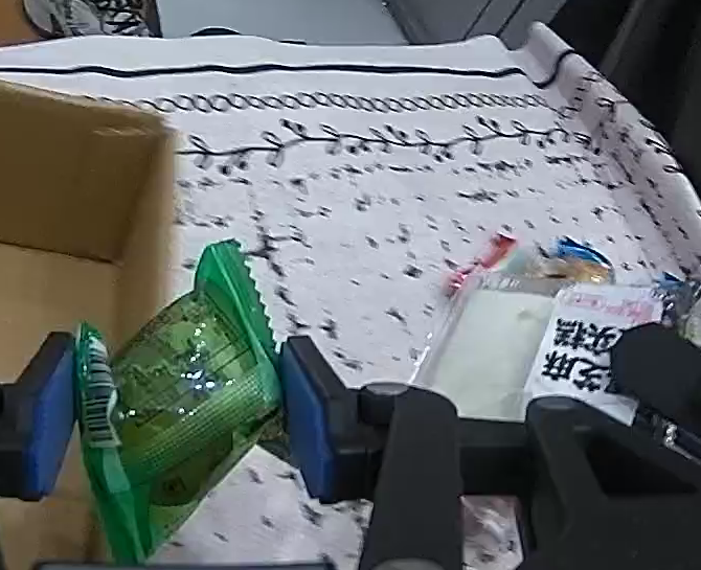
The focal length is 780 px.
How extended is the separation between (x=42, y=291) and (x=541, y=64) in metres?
0.427

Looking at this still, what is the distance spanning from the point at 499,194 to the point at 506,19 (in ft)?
2.771

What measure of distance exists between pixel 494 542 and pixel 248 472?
0.119m

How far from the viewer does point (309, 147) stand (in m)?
0.423

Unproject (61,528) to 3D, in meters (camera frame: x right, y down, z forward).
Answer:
(-0.102, 0.094, 0.266)

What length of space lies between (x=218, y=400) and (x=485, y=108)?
412 millimetres

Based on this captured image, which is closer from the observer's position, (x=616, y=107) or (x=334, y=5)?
(x=616, y=107)

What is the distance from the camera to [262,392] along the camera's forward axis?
13.7cm

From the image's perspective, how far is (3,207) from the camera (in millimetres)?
295

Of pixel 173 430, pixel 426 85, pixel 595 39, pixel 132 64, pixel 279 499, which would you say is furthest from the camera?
pixel 595 39

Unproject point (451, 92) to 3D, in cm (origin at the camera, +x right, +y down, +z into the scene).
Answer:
(7.0, -12.5, 50.6)

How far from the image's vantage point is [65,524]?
268 millimetres

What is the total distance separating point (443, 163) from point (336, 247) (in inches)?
4.18

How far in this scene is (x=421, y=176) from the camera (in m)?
0.453

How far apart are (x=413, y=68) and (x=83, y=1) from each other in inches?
24.42

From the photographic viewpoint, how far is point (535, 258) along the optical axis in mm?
413

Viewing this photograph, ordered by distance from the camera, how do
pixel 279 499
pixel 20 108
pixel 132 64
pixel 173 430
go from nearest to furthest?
pixel 173 430, pixel 20 108, pixel 279 499, pixel 132 64

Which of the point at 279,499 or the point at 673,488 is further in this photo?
the point at 279,499

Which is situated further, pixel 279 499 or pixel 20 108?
pixel 279 499

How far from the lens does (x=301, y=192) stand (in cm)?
41.3

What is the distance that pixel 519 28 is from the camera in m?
1.200

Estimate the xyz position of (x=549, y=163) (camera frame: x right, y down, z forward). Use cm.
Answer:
(13.6, -7.7, 51.0)

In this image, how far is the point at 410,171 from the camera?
1.470 feet
